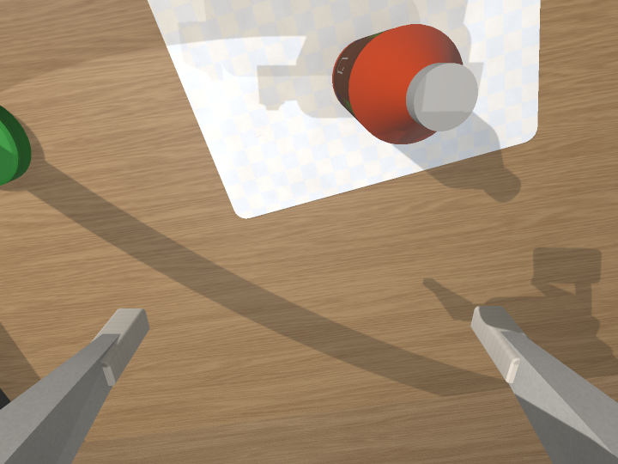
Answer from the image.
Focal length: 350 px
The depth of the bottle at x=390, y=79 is 18.8 centimetres.
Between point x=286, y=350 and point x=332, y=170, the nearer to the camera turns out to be point x=332, y=170.
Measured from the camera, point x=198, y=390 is 53.1 centimetres away.
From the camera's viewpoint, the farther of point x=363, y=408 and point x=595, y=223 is point x=363, y=408.
